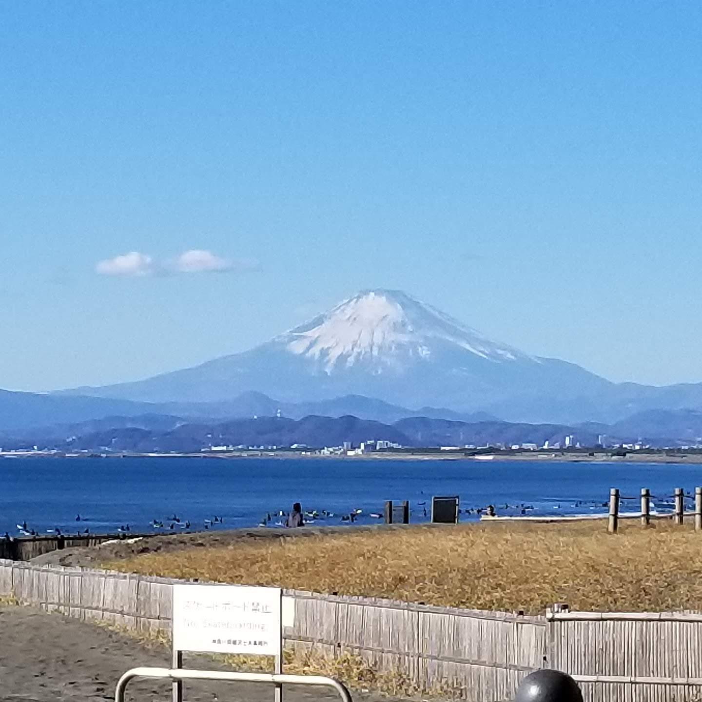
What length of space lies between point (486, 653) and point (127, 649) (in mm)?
5907

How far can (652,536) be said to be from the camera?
34.3m

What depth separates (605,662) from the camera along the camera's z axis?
17156 mm

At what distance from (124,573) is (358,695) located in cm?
694

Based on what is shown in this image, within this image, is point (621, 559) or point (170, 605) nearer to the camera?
point (170, 605)

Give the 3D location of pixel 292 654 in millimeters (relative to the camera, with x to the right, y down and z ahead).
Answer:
(-709, 3694, 20016)

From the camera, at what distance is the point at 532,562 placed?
1131 inches

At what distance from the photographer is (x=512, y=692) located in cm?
1750

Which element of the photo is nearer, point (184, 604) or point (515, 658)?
point (184, 604)

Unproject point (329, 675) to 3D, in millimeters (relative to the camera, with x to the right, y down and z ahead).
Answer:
(-249, 3721, 18859)

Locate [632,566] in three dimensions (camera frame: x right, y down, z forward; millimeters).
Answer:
(4722, 3618, 27578)

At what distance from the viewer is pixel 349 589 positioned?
26391mm

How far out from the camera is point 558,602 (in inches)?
946

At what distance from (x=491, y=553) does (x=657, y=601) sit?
731 cm

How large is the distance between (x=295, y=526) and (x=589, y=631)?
2991 centimetres

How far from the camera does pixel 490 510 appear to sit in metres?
52.5

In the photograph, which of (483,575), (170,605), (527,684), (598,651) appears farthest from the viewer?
(483,575)

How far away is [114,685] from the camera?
61.7 ft

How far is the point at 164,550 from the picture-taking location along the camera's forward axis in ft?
121

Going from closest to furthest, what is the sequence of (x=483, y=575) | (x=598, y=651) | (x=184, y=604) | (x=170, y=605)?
(x=184, y=604) < (x=598, y=651) < (x=170, y=605) < (x=483, y=575)

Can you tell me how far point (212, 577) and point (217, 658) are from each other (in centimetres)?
811

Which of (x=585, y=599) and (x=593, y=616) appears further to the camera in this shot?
(x=585, y=599)

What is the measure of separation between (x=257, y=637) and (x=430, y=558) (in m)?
17.6
